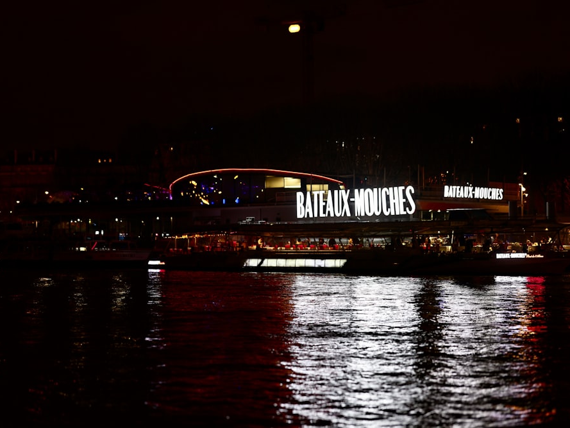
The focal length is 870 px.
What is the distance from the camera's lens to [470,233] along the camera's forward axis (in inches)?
2848

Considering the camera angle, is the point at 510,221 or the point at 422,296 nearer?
the point at 422,296

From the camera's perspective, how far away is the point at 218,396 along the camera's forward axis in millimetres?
22332

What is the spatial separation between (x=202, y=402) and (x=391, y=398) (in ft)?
15.7

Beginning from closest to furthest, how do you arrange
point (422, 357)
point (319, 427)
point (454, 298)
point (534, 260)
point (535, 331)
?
point (319, 427) < point (422, 357) < point (535, 331) < point (454, 298) < point (534, 260)

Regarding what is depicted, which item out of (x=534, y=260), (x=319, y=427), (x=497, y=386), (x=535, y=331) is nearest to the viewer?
(x=319, y=427)

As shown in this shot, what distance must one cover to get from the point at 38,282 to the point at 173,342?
133 ft

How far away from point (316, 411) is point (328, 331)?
1458cm

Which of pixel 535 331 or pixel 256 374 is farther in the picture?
pixel 535 331

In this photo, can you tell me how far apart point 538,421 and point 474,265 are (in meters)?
51.3

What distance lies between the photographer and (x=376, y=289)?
56.4m

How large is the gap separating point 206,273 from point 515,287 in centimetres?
3188

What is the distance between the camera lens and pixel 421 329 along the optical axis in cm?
3539

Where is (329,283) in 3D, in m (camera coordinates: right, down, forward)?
(3.28, 5.06, 63.62)

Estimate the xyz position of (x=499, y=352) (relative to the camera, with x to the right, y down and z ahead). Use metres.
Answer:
(7.22, 4.67, 29.37)

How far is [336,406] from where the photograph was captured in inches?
830

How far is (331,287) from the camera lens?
193 ft

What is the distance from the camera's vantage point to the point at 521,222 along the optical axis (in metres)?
70.0

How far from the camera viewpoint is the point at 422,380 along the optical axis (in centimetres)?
2441

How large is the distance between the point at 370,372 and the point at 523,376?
4.39 m

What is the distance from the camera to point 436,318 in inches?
1534

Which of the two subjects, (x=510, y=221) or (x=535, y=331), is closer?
(x=535, y=331)

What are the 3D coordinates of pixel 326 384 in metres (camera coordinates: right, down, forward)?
(1.12, 4.65, 23.83)
